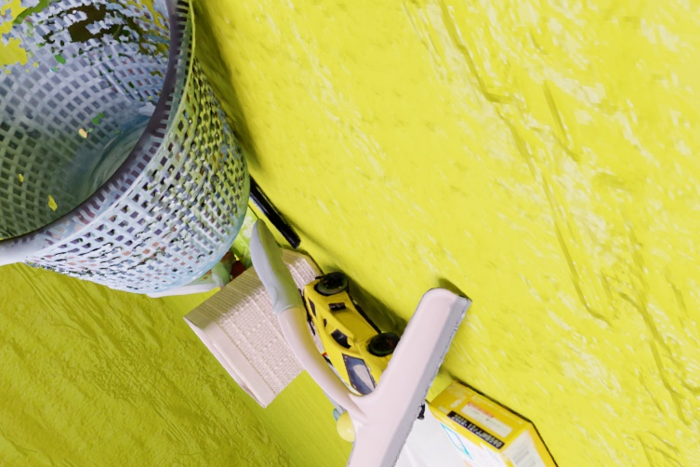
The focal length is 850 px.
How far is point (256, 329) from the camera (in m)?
0.704
